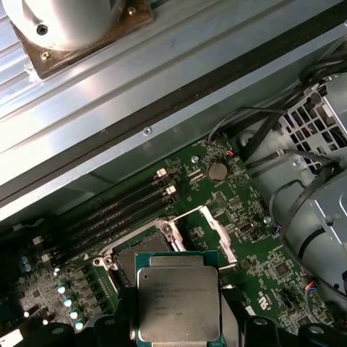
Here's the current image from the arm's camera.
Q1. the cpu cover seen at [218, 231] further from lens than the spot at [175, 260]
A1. Yes

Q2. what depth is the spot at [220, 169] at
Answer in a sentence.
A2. The spot at [220, 169] sits about 311mm away.

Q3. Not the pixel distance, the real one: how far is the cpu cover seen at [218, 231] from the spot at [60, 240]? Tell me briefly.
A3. Close to 171mm.

